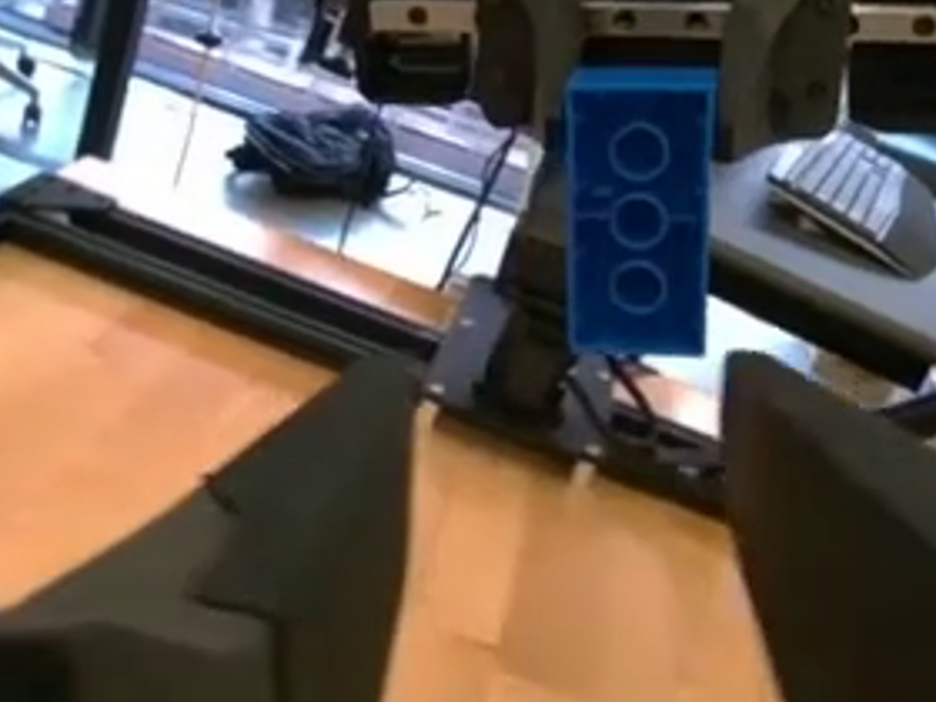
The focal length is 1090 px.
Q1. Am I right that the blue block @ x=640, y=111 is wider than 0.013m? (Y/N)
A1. Y.

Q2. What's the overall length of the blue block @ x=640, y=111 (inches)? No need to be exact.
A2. 3in.

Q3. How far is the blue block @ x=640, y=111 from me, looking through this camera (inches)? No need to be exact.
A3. 9in.

